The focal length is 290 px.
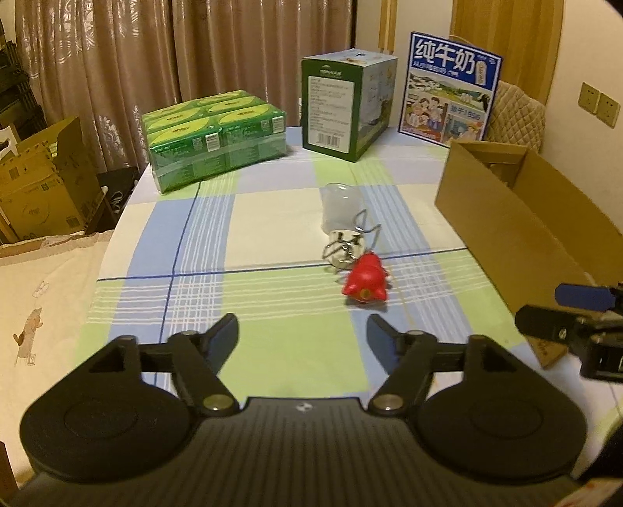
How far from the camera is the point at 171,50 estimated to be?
1.067 metres

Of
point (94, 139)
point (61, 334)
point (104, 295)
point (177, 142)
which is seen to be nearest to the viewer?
point (104, 295)

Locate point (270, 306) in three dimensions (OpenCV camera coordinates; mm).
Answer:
(-39, 69, 337)

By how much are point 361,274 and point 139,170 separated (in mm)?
1646

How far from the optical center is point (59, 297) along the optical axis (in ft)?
2.050

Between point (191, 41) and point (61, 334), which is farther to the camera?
point (191, 41)

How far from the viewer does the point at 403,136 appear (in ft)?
2.284

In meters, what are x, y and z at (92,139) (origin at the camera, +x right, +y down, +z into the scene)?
(-1.231, -0.629, 1.273)

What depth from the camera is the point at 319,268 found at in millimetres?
380

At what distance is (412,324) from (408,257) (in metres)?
0.112

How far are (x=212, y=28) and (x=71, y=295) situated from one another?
1256mm

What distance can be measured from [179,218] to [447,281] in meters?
0.419

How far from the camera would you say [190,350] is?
0.283 feet

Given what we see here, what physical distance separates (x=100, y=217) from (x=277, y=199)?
1034mm

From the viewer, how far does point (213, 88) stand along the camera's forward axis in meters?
1.267

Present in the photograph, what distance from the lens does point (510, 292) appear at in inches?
12.46

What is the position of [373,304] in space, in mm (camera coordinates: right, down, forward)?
(84, 68, 338)

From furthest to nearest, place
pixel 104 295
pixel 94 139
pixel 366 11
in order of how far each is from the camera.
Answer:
1. pixel 94 139
2. pixel 366 11
3. pixel 104 295

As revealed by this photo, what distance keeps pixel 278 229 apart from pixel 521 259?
34.3cm

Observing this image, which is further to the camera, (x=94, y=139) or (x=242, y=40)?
(x=94, y=139)

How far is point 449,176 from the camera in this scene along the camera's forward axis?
0.420m

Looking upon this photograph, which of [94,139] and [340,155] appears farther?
[94,139]

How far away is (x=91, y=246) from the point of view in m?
0.779
